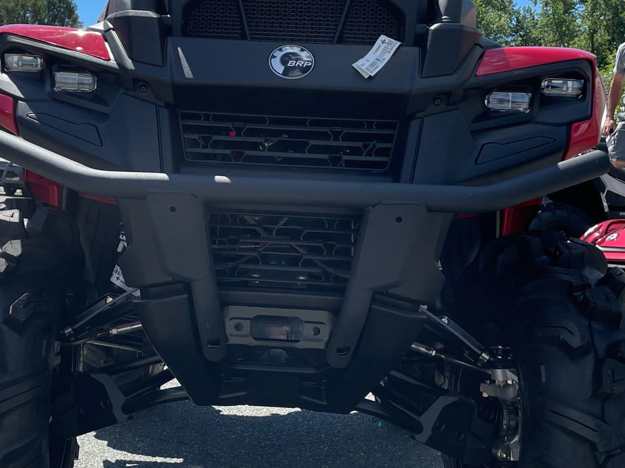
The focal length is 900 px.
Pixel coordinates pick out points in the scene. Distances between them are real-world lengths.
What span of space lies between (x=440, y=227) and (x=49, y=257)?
1016mm

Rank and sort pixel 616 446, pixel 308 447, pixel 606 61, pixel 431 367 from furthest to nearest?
pixel 606 61 > pixel 308 447 > pixel 431 367 > pixel 616 446

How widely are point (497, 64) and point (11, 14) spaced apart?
169 ft

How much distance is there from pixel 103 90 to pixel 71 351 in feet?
2.69

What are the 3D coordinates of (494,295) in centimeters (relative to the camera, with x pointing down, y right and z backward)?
(17, 49, -251)

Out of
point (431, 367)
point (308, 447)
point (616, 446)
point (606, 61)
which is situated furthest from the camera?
point (606, 61)

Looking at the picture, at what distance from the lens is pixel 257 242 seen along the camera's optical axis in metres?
2.30

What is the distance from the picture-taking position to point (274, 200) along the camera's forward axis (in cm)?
207

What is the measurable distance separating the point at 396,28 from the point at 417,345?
938 millimetres

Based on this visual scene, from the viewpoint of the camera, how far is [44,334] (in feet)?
7.33

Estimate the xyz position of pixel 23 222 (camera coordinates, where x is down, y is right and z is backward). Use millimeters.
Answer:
(-31, -775, -2361)

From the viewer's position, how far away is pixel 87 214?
256 centimetres

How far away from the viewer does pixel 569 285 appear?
2309 mm

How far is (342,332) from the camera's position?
7.35 feet

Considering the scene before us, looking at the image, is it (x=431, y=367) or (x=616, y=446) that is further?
(x=431, y=367)

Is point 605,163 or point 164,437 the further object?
point 164,437

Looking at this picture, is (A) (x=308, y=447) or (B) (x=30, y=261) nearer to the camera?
(B) (x=30, y=261)

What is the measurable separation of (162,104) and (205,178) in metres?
0.24

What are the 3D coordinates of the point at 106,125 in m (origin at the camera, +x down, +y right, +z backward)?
(-0.26, -0.50, -2.14)

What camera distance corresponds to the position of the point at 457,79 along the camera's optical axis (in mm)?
2204

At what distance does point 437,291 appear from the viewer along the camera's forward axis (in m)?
2.24

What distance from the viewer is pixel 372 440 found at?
160 inches

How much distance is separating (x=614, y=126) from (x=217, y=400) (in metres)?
5.61
